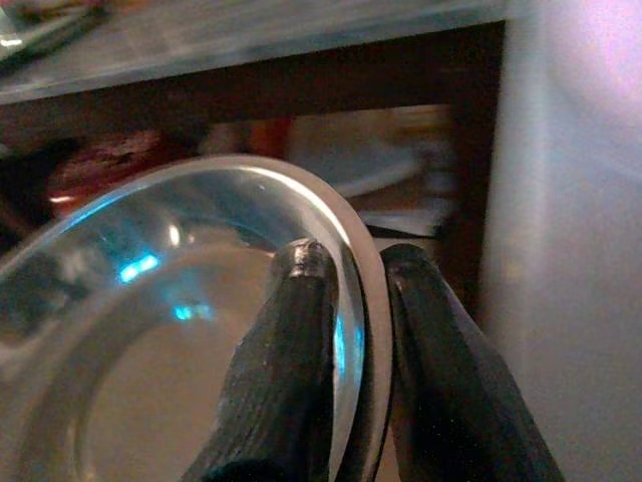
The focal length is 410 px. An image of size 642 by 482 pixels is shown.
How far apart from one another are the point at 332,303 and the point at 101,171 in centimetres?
92.3

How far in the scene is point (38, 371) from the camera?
0.156m

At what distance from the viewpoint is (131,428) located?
14.0cm

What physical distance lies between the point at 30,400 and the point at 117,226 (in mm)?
71

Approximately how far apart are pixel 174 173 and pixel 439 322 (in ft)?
0.391

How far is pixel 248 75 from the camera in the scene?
39.0cm

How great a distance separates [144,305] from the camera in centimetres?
17.1

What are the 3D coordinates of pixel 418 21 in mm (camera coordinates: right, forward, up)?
(75, 303, 158)

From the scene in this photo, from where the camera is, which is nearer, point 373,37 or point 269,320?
point 269,320

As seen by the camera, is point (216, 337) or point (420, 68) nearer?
point (216, 337)

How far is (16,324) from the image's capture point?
0.545 feet

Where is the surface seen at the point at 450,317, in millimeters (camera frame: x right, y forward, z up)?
(22, 68, -14)

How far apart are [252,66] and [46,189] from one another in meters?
0.791

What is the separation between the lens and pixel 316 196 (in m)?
0.120

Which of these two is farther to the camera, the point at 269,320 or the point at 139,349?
the point at 139,349

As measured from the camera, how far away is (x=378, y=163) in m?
0.836

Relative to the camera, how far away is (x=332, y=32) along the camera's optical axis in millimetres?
330

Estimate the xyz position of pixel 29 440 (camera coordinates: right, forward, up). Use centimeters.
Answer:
(-10.2, 14.3, -7.3)

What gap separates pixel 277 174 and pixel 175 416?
0.089m

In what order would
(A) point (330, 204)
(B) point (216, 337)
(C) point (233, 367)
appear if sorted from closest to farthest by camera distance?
(C) point (233, 367), (A) point (330, 204), (B) point (216, 337)

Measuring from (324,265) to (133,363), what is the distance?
111 millimetres

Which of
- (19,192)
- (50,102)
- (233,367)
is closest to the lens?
(233,367)

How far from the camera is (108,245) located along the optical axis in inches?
6.75
